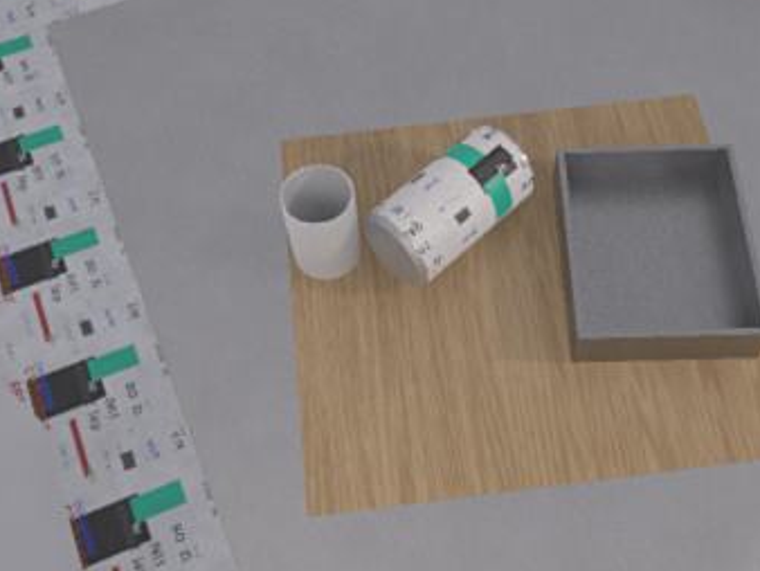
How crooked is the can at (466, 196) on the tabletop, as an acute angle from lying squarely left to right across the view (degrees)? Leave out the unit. 43
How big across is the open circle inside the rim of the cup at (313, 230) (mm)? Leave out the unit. 50
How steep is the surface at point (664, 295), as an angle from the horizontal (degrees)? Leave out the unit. 0
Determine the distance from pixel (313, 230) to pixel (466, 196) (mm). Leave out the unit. 113
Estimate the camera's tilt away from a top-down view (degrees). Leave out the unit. 31
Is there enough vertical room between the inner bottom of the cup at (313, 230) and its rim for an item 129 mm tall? No.
